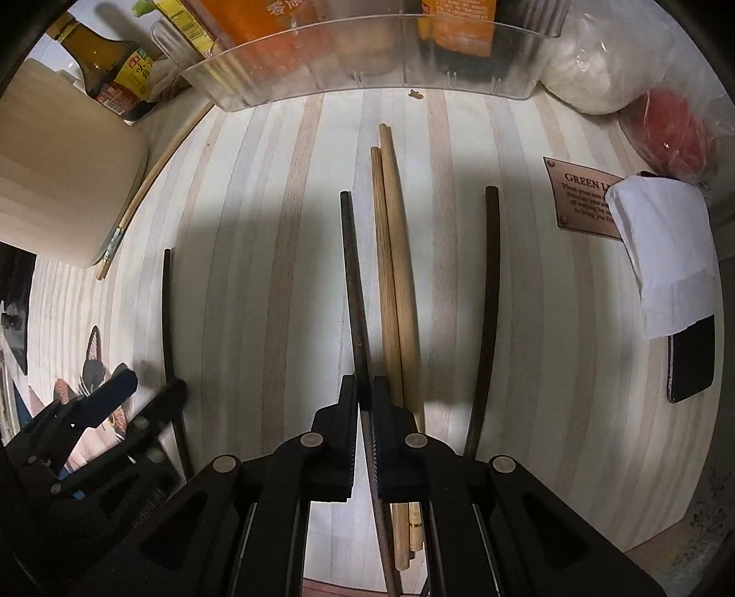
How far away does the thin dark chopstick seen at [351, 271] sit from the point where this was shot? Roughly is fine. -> The camera is separated from the thin dark chopstick seen at [351, 271] by 13 cm.
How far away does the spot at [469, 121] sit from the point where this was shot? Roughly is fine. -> The camera is separated from the spot at [469, 121] by 13 cm.
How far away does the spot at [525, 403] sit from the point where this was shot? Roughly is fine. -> The camera is separated from the spot at [525, 403] by 11 cm.
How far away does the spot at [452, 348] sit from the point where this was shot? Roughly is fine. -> The camera is separated from the spot at [452, 348] by 12 cm.
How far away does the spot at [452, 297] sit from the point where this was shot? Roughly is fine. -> The camera is separated from the spot at [452, 297] by 12 cm.
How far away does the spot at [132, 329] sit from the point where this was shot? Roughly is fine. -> The camera is separated from the spot at [132, 329] by 15 cm.
